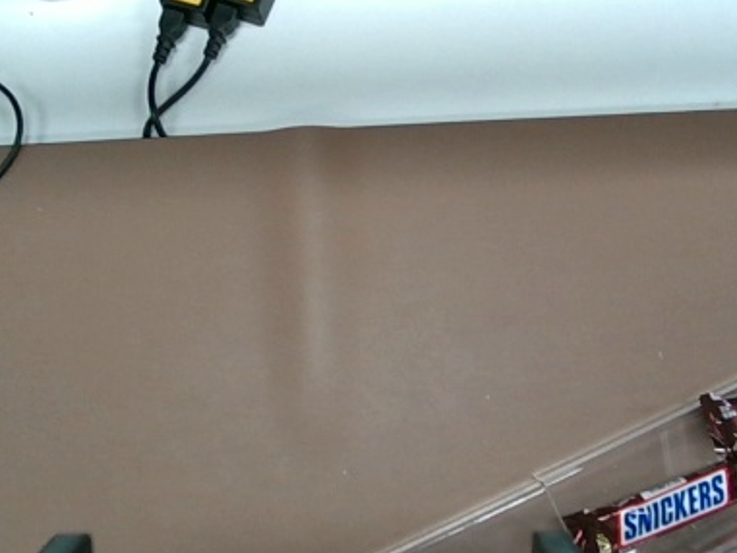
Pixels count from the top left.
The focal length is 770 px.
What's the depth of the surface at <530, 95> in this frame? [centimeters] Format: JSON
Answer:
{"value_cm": 66.2}
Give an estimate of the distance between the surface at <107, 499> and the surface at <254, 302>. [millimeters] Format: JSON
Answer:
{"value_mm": 181}
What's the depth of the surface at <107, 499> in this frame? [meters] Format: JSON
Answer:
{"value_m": 0.566}
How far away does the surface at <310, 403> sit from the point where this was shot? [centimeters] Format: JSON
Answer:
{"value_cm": 58.3}
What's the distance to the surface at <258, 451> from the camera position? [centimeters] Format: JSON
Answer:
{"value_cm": 57.4}
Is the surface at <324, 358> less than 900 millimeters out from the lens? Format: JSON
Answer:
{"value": true}
